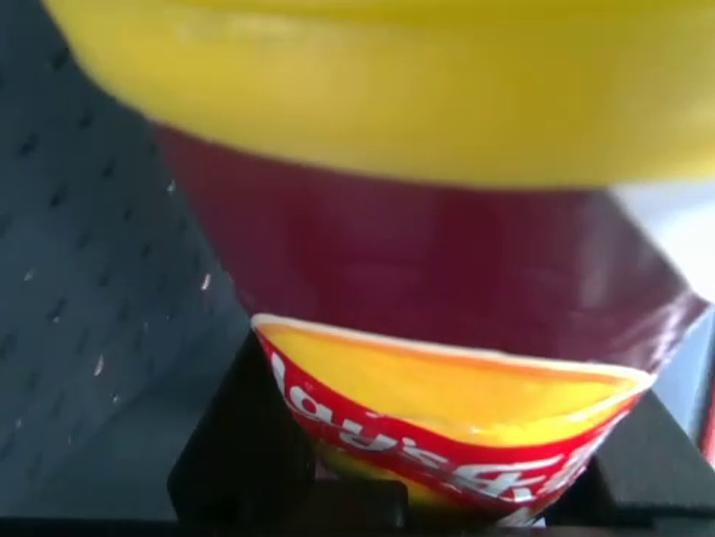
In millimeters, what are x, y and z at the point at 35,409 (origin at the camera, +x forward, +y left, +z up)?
(236, 154, -67)

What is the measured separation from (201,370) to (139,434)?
1.99 inches

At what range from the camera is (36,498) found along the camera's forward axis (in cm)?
25.1

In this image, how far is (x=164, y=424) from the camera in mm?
284

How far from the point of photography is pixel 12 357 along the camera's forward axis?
21.7cm

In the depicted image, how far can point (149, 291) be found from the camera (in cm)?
27.5

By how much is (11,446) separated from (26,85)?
164 mm

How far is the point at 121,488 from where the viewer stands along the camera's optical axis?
0.852 feet

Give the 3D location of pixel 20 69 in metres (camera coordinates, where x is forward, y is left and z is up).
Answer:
(0.180, 0.122, 0.072)

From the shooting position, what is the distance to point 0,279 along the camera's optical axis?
200mm

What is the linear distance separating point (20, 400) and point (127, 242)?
3.41 inches

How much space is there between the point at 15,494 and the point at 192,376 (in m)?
0.102

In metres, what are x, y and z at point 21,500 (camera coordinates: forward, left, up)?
(0.249, 0.170, -0.117)

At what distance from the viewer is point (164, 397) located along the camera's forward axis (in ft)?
0.970

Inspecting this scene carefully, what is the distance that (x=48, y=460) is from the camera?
253 mm

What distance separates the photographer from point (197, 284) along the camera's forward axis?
1.003 ft
